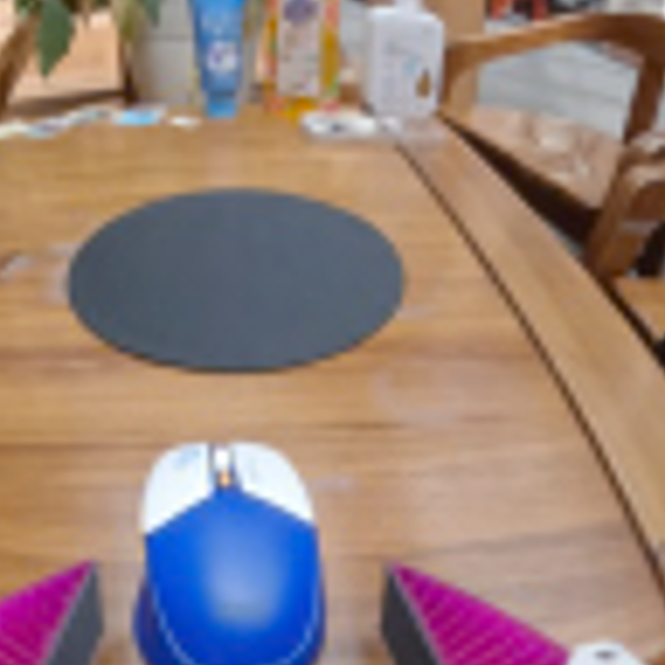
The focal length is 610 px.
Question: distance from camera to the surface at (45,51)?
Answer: In camera coordinates, the surface at (45,51) has a depth of 86.0 cm.

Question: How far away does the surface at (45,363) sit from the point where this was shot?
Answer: The distance between the lens and the surface at (45,363) is 29.2 cm.

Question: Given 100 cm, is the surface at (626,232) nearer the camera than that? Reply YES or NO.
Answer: YES

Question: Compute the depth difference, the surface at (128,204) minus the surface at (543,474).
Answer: The extra depth of the surface at (128,204) over the surface at (543,474) is 18.1 cm.

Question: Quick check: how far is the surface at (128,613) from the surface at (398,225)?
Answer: The surface at (398,225) lies at a distance from the surface at (128,613) of about 33.1 cm.

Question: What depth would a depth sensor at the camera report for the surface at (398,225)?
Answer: The range from the camera to the surface at (398,225) is 44.2 cm.

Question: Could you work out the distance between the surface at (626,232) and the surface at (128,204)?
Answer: Between the surface at (626,232) and the surface at (128,204), the distance is 61.2 cm.

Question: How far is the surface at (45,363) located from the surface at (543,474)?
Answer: The distance separating the surface at (45,363) and the surface at (543,474) is roughly 25.5 cm.

